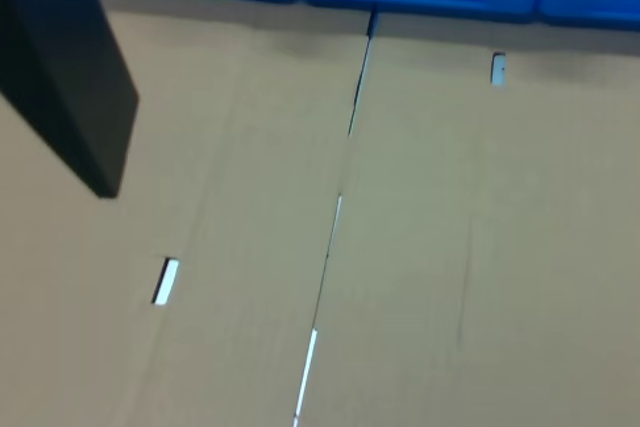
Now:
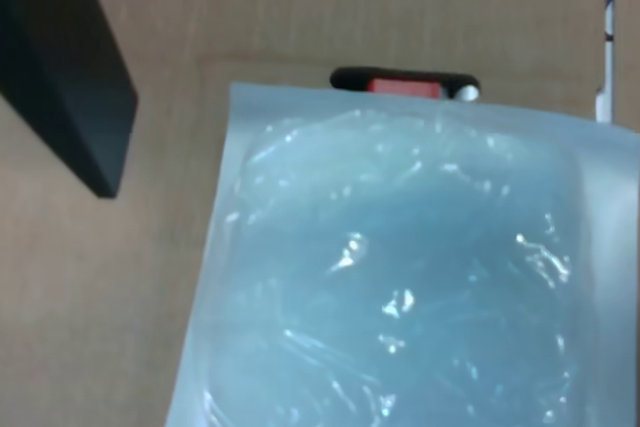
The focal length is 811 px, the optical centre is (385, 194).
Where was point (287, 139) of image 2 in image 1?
out of view
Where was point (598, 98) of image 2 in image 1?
out of view
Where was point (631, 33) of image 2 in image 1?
out of view
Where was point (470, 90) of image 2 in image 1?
out of view
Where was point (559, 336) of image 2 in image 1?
out of view
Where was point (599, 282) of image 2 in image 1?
out of view
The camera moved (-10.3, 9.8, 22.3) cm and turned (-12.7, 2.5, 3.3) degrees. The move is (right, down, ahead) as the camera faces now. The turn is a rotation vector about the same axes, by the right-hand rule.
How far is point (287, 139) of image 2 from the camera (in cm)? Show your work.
In image 1: out of view, so can't triangulate
Depth by eye: about 12.0 cm
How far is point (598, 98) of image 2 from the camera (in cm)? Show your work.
In image 1: out of view, so can't triangulate
Depth by eye: about 15.0 cm
